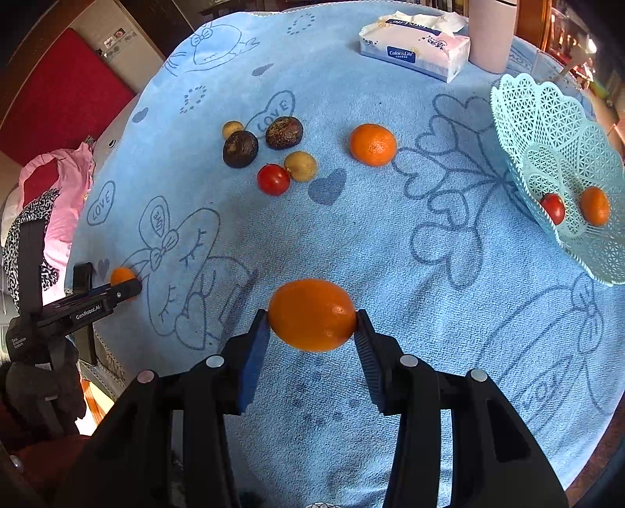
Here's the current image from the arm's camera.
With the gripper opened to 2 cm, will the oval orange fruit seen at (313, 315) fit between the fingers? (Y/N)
N
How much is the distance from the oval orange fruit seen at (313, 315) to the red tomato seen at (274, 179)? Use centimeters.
About 12.9 cm
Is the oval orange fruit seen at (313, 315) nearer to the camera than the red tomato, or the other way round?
The oval orange fruit
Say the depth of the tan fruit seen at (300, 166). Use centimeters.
About 18.9 cm
